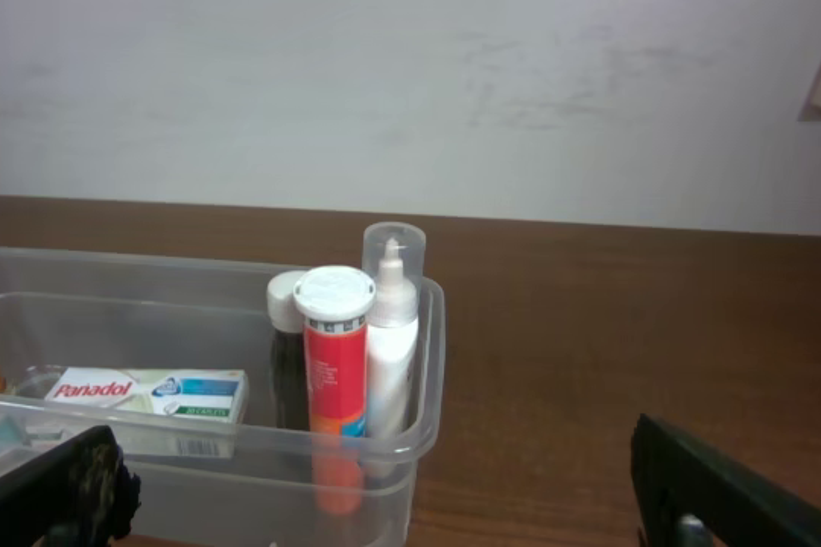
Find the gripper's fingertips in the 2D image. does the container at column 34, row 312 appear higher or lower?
higher
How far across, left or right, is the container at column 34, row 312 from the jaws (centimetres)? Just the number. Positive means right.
-23.3
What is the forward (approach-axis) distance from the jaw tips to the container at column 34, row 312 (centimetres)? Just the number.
23.5
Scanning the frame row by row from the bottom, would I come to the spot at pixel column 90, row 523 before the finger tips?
yes
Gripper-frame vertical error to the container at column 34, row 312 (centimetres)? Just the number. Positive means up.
-10.2
